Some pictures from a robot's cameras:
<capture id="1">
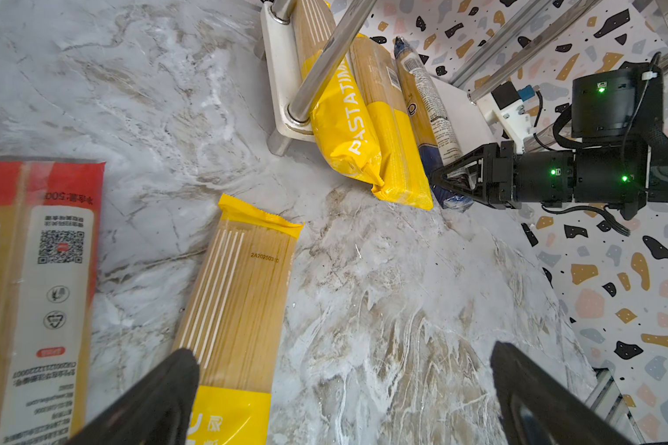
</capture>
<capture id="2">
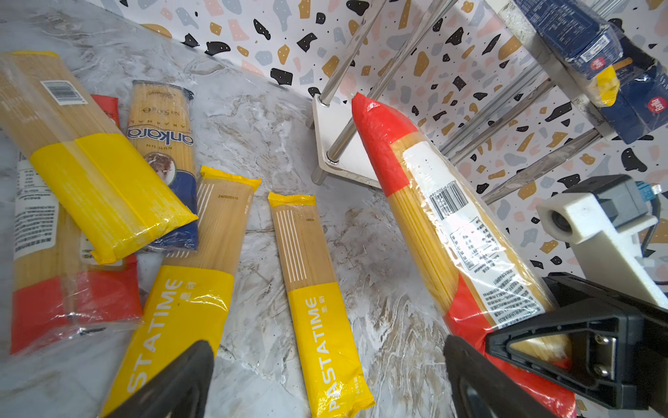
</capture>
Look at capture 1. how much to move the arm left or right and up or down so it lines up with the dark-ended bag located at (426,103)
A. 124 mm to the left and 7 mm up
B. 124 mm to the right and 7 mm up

B. 124 mm to the right and 7 mm up

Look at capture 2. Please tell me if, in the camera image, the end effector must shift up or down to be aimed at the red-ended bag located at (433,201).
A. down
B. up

B. up

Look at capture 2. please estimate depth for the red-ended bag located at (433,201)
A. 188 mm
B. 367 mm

A. 188 mm

